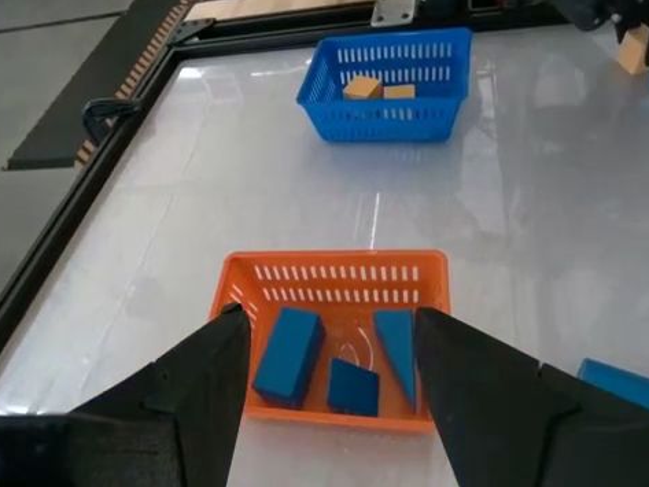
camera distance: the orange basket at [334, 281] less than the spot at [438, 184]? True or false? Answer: true
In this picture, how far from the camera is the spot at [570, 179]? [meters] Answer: around 0.386 meters
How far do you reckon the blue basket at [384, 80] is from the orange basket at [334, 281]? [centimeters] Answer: around 27.0 centimeters
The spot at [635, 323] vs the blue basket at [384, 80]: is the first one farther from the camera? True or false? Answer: false
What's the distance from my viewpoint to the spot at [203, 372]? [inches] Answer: around 2.7 inches
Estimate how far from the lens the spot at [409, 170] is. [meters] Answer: around 0.423 meters
